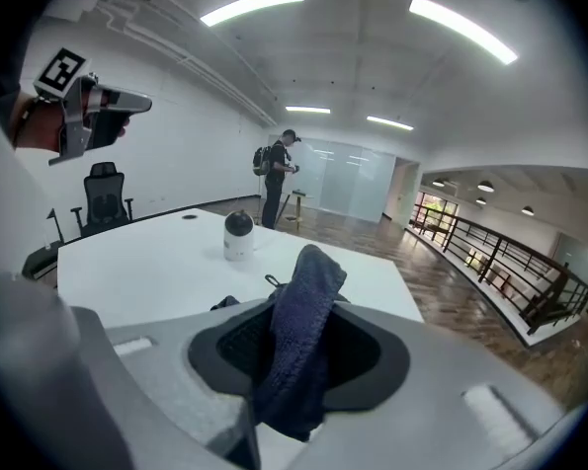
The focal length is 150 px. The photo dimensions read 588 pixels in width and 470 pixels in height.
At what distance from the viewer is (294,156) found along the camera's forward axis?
441.3cm

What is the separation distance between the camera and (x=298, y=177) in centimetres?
459.3

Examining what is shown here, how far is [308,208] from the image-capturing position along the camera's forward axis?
15.341 ft

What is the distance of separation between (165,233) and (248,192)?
15.395 feet

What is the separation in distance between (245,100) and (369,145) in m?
3.607

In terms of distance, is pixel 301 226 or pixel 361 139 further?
pixel 361 139

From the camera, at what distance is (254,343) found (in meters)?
0.080

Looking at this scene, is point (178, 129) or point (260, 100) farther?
point (260, 100)

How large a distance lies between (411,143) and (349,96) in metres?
2.405

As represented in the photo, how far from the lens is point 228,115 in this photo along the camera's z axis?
288.9 centimetres

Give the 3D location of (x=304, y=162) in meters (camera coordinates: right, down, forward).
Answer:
(0.335, -2.286, 4.402)

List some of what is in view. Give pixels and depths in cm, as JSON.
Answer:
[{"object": "cloth", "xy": [309, 274], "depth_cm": 9.5}]

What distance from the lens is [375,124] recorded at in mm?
3512

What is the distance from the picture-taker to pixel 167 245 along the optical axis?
1.098 ft

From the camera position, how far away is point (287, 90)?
301.5cm

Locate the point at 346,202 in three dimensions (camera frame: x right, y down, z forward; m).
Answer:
(1.655, -1.012, 4.507)

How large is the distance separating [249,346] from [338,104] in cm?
525.5

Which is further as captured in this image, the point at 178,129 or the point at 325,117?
the point at 325,117
